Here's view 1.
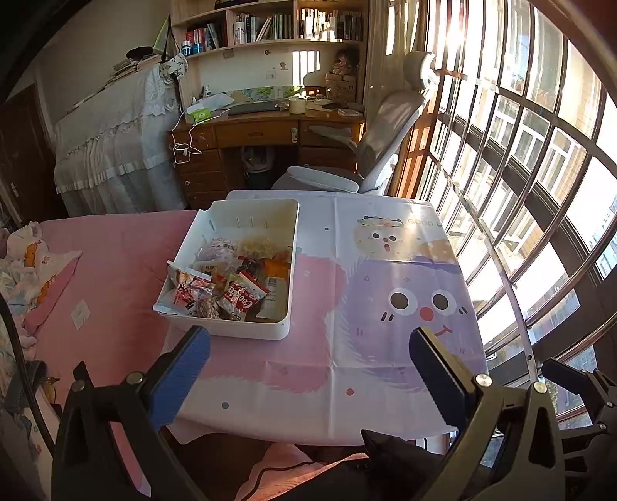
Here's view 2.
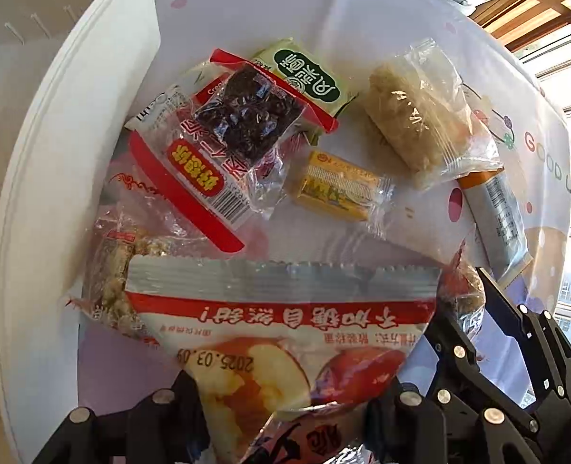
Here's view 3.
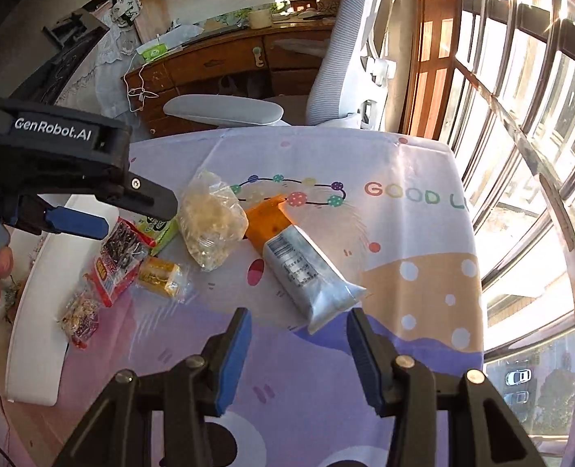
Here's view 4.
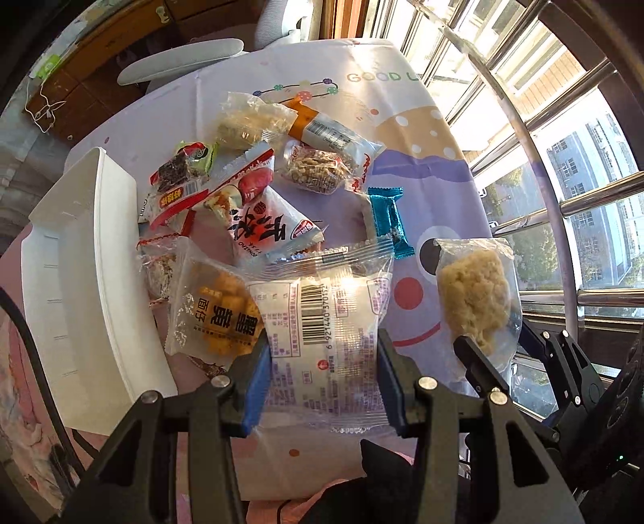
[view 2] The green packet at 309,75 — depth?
Around 15.2 centimeters.
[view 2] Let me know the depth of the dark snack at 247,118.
Its depth is about 13.1 centimeters.
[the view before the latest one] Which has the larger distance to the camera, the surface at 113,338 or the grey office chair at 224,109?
The grey office chair at 224,109 is the more distant one.
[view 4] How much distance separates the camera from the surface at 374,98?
Roughly 26.5 centimeters.
